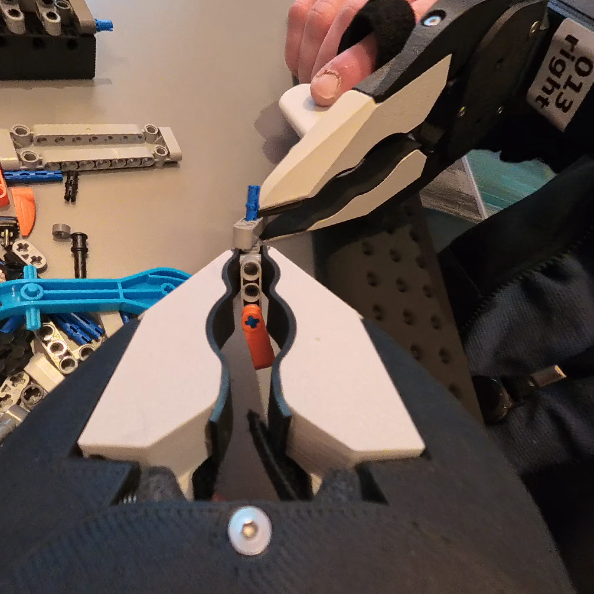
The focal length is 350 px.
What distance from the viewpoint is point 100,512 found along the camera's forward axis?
1.91 inches

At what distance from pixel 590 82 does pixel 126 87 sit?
0.772ft

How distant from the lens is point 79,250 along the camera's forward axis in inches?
5.74

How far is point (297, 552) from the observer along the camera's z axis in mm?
48

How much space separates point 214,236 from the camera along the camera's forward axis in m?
0.193

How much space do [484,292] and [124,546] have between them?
0.842 ft

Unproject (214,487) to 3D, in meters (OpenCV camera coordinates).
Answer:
(-0.037, 0.081, 0.148)

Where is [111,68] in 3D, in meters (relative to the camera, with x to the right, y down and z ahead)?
(-0.116, -0.141, 0.198)

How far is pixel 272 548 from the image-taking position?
4.8cm

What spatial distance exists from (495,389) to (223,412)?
22.3cm

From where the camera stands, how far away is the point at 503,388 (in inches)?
9.54

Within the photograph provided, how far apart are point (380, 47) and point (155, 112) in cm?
13.5

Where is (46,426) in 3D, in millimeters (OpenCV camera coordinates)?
(-49, 25, 62)

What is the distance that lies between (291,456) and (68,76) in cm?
22.9

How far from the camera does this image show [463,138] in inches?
7.84

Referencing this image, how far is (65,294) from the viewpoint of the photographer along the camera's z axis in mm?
127

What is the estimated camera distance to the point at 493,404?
24.2 cm
